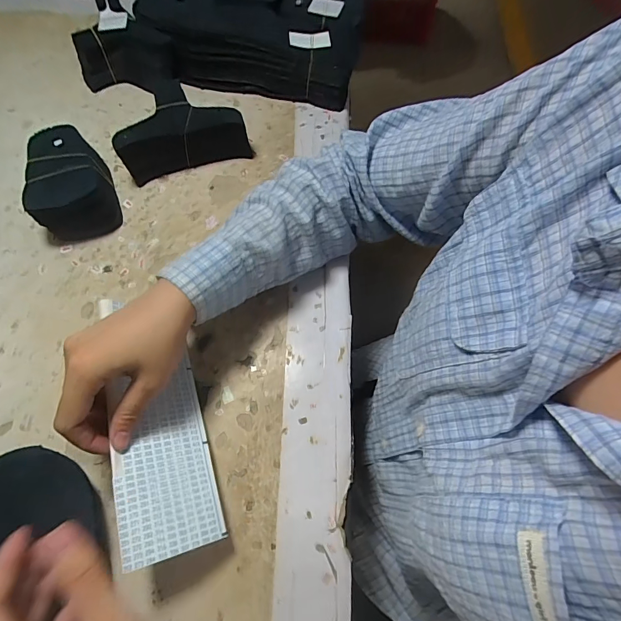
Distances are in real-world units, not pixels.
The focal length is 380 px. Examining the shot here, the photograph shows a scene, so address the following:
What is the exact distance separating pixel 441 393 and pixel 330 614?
186 millimetres

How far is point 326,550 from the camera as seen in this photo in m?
0.29

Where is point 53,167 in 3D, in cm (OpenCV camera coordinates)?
(-25.7, -14.3, 38.4)

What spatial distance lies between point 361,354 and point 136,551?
358mm

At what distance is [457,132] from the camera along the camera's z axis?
0.869ft

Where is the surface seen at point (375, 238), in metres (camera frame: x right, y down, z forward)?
(0.069, -0.077, 0.408)

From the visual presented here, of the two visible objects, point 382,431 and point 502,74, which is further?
point 502,74

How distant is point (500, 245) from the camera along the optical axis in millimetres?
217

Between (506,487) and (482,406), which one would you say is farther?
(482,406)

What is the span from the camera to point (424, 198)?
0.31 meters

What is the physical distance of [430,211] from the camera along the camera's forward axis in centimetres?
30.2

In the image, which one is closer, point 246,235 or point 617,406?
point 617,406

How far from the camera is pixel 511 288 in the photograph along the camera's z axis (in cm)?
21.4

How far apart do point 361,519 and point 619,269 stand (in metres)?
0.40

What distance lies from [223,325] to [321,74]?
316 mm

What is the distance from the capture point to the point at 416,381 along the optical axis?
27.4 cm

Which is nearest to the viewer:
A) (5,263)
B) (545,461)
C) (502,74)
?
(545,461)

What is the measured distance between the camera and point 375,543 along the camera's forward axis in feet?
1.39

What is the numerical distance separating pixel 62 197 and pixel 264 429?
0.959ft

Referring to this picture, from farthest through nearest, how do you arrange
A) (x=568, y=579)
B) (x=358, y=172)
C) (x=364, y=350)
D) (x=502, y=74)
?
(x=502, y=74)
(x=364, y=350)
(x=358, y=172)
(x=568, y=579)

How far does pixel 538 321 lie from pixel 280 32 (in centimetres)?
48.6

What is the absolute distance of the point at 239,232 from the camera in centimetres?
31.1

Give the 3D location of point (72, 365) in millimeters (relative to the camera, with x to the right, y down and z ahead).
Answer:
(-154, 35, 249)
